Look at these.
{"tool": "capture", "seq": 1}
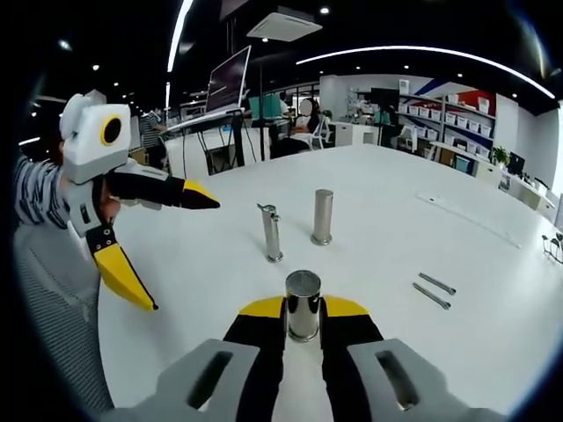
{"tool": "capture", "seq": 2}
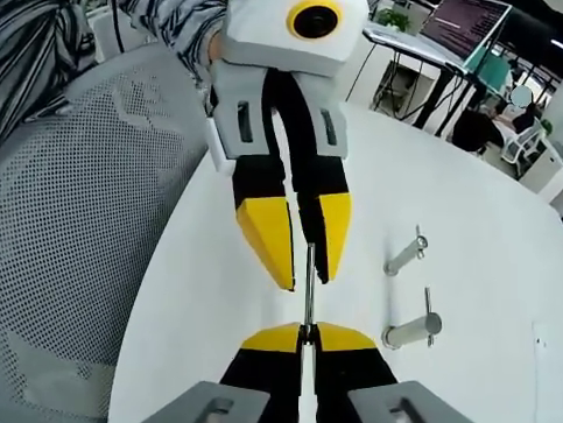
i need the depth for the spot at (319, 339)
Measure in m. 0.10 m
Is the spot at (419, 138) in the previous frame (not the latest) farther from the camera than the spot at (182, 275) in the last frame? yep
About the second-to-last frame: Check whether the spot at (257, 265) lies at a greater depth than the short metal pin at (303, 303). yep
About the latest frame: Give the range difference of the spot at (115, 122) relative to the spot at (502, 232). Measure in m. -0.14 m
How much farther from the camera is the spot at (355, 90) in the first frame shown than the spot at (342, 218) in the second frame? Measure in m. 4.44 m
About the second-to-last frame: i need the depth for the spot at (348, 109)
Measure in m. 4.78 m
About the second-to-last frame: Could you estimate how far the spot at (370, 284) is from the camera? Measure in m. 0.16 m
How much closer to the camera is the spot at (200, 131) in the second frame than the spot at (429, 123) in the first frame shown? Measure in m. 3.20 m
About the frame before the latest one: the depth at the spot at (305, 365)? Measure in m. 0.10 m
